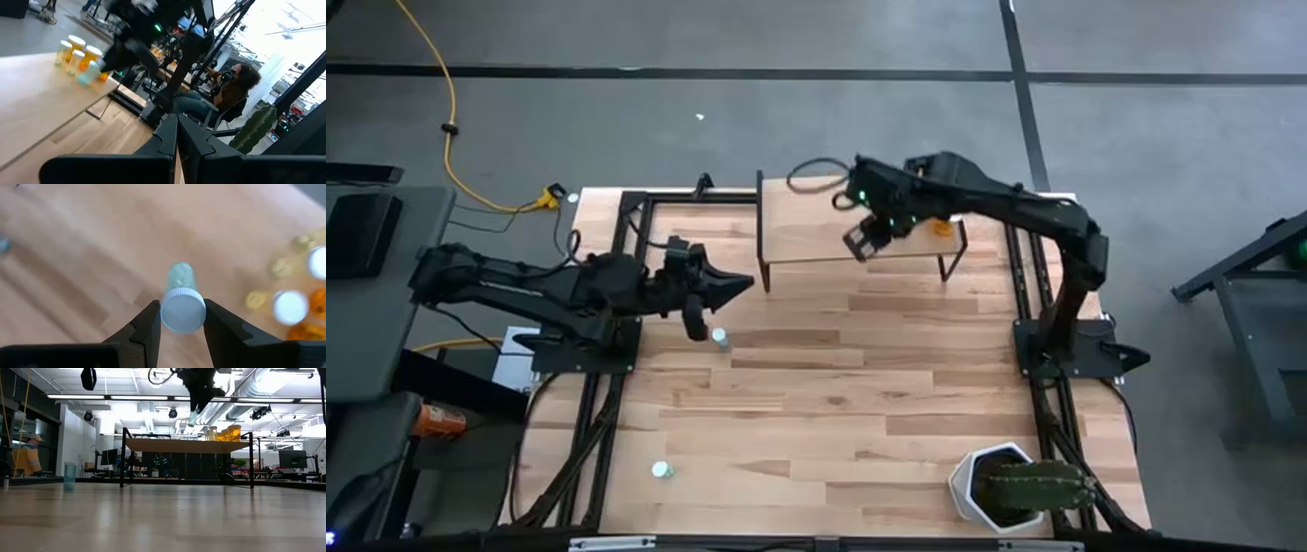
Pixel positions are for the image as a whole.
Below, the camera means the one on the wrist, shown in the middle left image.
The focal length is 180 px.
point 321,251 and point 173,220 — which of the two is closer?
point 321,251

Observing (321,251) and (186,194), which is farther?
(186,194)

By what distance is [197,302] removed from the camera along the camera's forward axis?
0.094 meters

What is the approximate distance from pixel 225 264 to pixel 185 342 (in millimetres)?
204

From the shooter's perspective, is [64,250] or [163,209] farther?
[64,250]

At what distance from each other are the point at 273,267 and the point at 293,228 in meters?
0.052

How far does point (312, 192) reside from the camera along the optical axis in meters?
0.202

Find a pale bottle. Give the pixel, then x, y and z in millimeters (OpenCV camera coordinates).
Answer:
[180,301], at (10, 14, 94)

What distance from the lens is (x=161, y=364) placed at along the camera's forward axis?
34.0cm

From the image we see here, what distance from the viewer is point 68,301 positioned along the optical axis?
343 mm

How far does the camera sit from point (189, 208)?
0.659 feet

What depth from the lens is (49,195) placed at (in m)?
0.351

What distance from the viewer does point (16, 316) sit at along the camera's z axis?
341mm

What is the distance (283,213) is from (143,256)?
23.4cm

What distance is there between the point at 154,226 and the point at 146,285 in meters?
0.118

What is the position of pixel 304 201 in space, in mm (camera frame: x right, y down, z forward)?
(167, -87, 200)

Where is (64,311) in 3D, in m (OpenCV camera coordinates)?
(-0.192, 0.069, 0.342)

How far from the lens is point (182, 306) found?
3.74 inches
